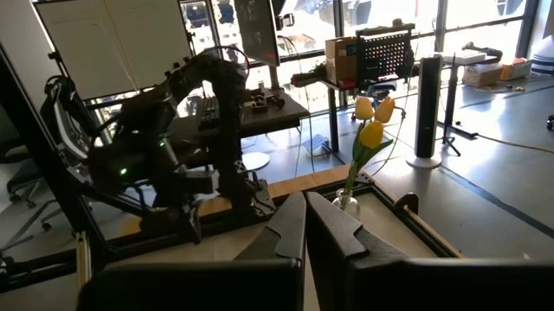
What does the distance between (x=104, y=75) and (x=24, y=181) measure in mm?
1235

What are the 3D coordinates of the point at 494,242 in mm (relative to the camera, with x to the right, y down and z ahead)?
(1253, 515, 1635)

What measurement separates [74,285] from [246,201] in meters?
0.438

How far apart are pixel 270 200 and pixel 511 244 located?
5.345 ft

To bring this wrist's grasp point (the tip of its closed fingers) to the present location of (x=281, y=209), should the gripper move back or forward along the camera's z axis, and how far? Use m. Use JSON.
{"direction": "back", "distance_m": 0.022}

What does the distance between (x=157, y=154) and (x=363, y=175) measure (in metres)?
0.604

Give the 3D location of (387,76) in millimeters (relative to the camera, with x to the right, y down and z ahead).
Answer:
(879, -664, 2338)

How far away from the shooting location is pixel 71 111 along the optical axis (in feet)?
7.160

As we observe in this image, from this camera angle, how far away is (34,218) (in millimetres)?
2552

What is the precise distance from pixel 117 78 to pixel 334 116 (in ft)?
7.361

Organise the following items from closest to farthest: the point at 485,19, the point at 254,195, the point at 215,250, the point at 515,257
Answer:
the point at 215,250
the point at 254,195
the point at 515,257
the point at 485,19

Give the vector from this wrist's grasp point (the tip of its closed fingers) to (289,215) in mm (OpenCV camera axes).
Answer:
(-8, -1, -27)

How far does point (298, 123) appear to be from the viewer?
43.88 inches

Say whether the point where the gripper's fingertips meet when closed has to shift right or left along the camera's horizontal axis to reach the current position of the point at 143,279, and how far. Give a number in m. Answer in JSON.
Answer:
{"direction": "left", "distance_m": 0.028}

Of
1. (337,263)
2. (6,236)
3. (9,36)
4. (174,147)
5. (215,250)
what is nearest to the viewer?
(337,263)

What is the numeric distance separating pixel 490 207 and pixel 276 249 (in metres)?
2.354

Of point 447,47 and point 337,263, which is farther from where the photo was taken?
point 447,47

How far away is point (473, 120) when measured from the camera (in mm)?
3209

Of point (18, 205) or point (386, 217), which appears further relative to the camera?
point (18, 205)

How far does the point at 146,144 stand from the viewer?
1.440ft

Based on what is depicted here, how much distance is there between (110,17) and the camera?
2.643 meters

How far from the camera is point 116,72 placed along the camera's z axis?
9.183 feet

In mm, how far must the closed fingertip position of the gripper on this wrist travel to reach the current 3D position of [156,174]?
417

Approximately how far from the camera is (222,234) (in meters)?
0.727

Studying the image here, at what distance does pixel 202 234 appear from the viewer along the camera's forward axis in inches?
28.47

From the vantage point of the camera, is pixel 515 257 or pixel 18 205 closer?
pixel 515 257

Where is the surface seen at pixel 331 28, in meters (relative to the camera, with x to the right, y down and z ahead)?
(0.614, -1.600, 3.517)
